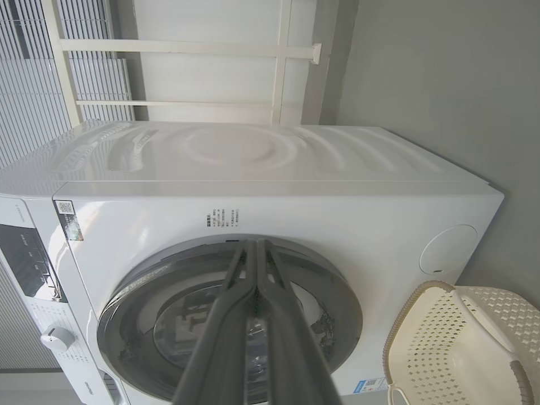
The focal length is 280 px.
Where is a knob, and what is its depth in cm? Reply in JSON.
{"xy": [58, 338], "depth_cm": 50.5}
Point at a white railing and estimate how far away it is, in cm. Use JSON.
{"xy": [280, 51], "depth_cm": 107.9}
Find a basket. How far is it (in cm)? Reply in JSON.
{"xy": [477, 352], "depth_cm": 49.3}
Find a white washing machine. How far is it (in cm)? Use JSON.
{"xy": [120, 214], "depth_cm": 37.8}
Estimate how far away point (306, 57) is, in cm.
111.3
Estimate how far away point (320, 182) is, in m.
0.438
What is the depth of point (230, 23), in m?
1.037
